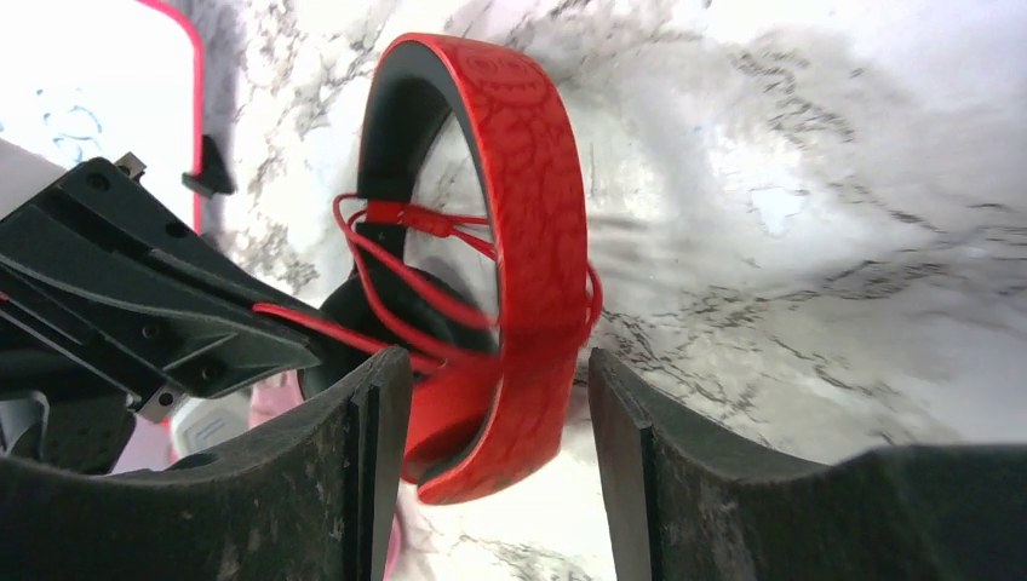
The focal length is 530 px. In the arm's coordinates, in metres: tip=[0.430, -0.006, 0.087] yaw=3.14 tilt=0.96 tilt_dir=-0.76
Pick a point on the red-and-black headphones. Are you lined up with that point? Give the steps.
Red-and-black headphones: at (493, 387)
Where the gripper would land if lowered straight down: (516, 353)
Gap right in the image ≈ -0.011 m
Gap up in the image ≈ -0.015 m
Image right, in the arm's axes = (cos(yaw), sin(yaw)) = (cos(3.14), sin(3.14)) = (-1.000, 0.002)
Image up, in the arm's axes = (-sin(yaw), cos(yaw)) = (-0.002, -1.000)
Move = gap right × image right + gap up × image up = -0.011 × (-1.000, 0.002) + (-0.015) × (-0.002, -1.000) = (0.011, 0.015) m
Goal = tip + move = (0.430, -0.006) + (0.011, 0.015) = (0.441, 0.009) m
Length of the move = √(0.011² + 0.015²) = 0.019 m
Lined up (within 0.02 m)? 0.019 < 0.02, so yes
